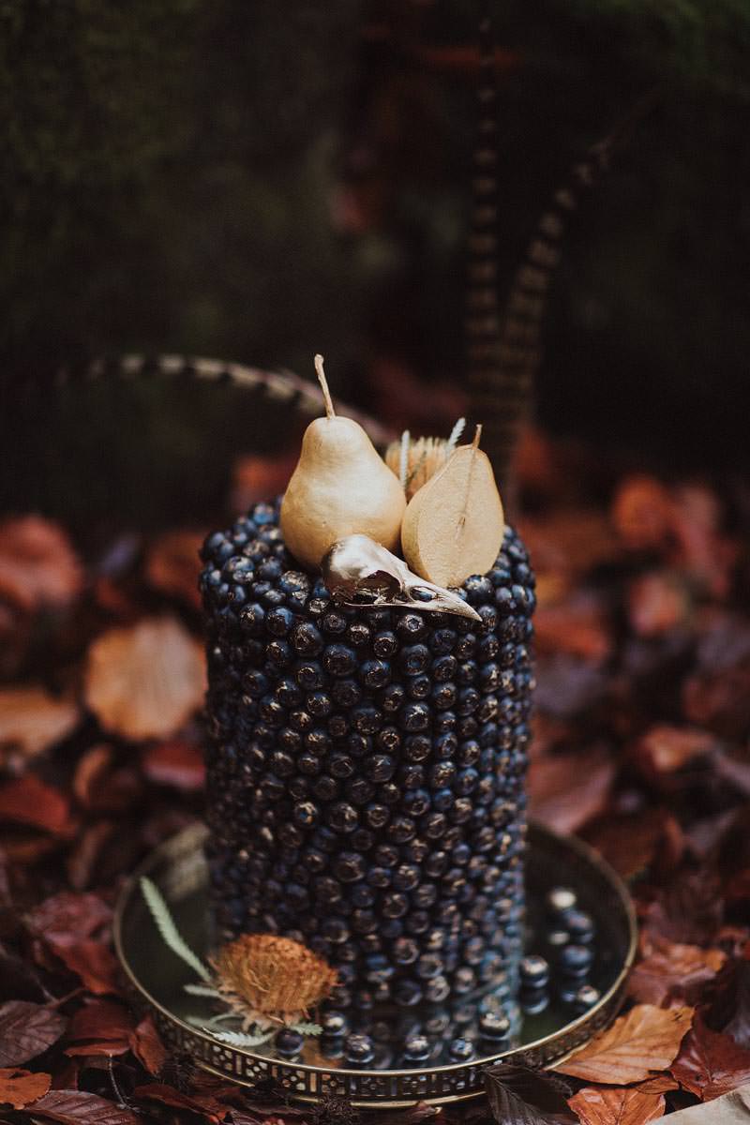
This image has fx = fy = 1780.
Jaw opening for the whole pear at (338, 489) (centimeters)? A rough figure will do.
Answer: 5cm.
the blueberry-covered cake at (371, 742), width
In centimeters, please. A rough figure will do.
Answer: 15cm.
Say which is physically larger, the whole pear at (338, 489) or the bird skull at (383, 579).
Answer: The whole pear.
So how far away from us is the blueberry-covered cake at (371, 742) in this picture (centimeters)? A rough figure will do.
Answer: 79cm.
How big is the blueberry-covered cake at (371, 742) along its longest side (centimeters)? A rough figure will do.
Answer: 27cm.
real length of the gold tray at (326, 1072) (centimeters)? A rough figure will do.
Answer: 24cm.
